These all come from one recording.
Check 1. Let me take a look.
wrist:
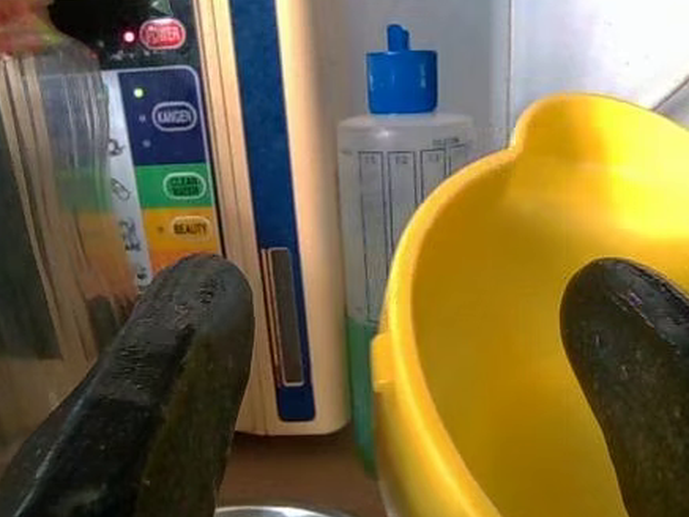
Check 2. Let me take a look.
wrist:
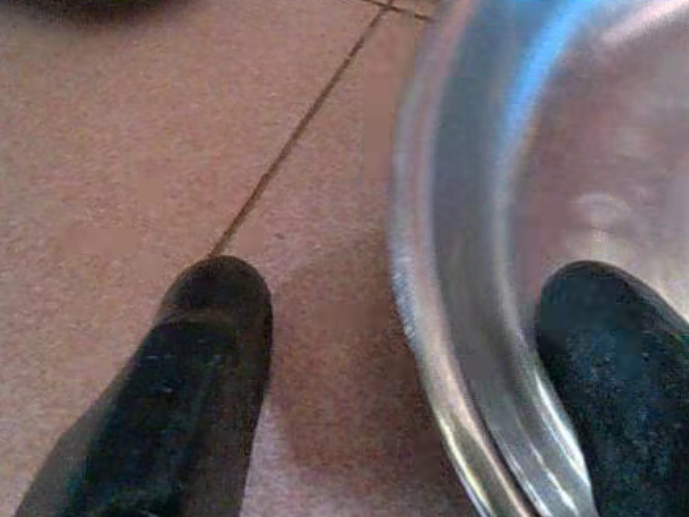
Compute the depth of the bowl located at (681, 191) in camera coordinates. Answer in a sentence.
The depth at the bowl located at (681, 191) is 12.0 cm.
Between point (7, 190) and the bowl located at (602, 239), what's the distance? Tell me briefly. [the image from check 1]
Straight-line distance, point (7, 190) to the bowl located at (602, 239): 19.4 cm.
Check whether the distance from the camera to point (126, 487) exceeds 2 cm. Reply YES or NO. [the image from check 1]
YES.
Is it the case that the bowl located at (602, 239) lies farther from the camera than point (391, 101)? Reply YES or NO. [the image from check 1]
NO.
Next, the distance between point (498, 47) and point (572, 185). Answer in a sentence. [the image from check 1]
The direct distance between point (498, 47) and point (572, 185) works out to 29.1 cm.
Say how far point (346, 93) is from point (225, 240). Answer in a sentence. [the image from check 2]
The vector from point (346, 93) to point (225, 240) has a length of 5.1 cm.
